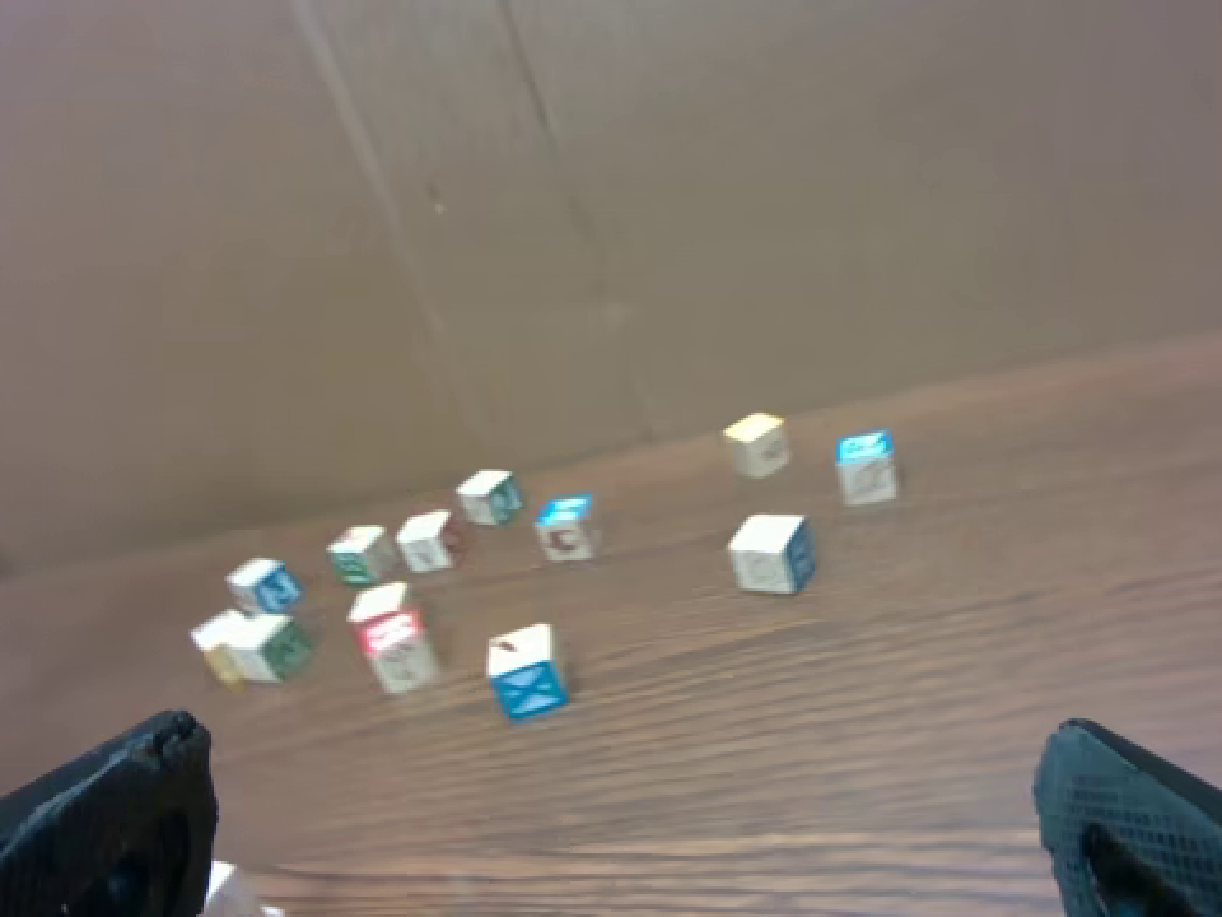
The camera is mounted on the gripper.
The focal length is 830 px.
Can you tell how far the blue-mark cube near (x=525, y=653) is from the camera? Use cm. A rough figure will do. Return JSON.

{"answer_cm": 41}

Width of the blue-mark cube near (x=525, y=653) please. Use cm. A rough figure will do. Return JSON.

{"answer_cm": 3}

